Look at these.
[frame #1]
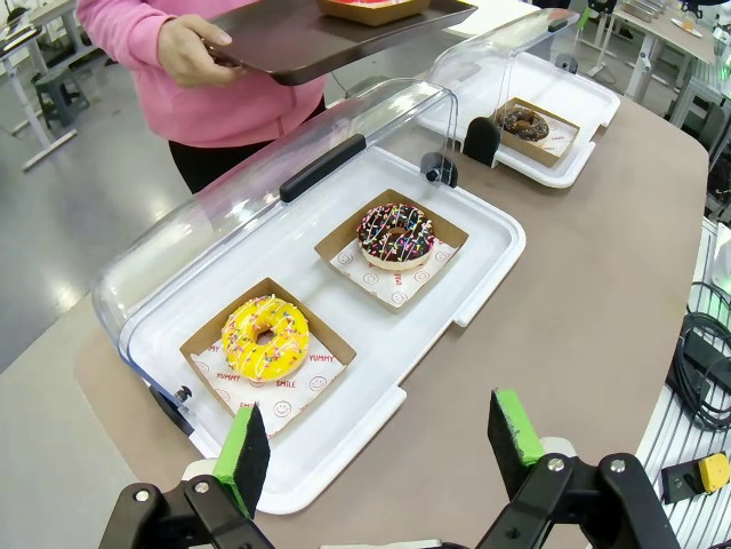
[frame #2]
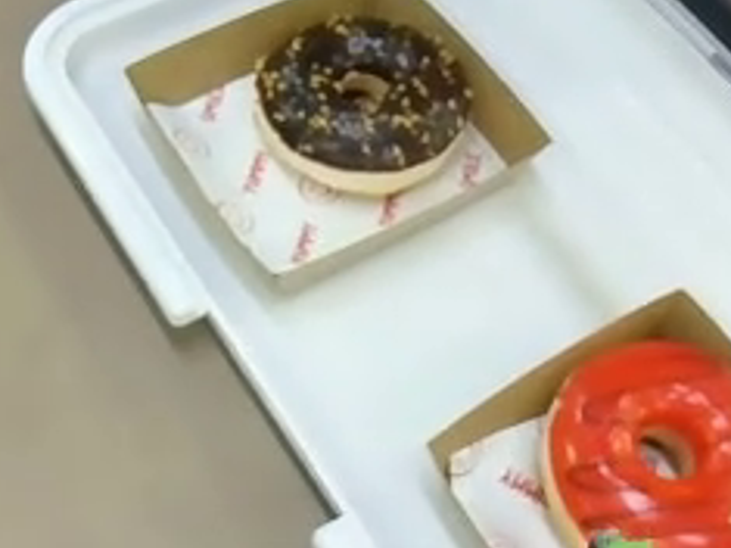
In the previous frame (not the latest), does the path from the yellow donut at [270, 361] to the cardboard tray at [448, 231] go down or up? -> Up
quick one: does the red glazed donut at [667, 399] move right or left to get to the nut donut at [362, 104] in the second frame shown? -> Left
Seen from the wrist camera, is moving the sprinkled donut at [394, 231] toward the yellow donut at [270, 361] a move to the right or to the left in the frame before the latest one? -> Left
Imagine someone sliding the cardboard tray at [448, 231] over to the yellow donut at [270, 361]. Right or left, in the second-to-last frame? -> Left
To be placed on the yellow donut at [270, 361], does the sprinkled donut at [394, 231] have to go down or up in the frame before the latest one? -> Down
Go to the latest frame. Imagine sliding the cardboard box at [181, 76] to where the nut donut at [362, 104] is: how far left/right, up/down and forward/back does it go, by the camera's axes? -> Right 0.080 m, down 0.016 m, back 0.021 m
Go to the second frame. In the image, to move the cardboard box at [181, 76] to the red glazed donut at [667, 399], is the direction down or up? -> Down
